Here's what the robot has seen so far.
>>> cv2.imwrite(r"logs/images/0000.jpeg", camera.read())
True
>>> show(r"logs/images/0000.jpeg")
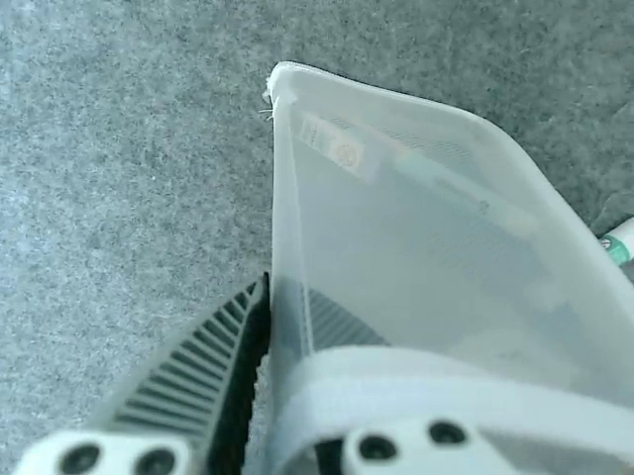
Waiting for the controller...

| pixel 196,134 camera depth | 264 mm. |
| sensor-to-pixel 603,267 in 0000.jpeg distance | 193 mm. |
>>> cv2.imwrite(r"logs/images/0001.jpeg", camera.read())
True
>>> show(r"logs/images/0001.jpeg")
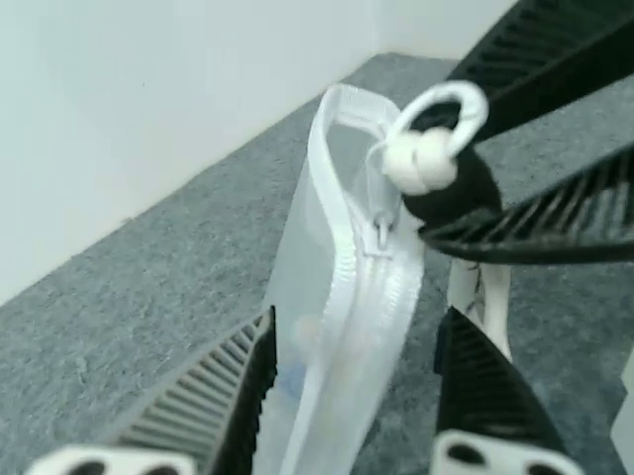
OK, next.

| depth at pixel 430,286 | 331 mm. |
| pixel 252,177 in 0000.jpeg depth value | 269 mm. |
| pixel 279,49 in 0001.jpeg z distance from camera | 614 mm. |
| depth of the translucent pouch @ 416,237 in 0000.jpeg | 191 mm. |
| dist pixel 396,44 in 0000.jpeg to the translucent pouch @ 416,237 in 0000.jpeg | 141 mm. |
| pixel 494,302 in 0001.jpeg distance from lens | 123 mm. |
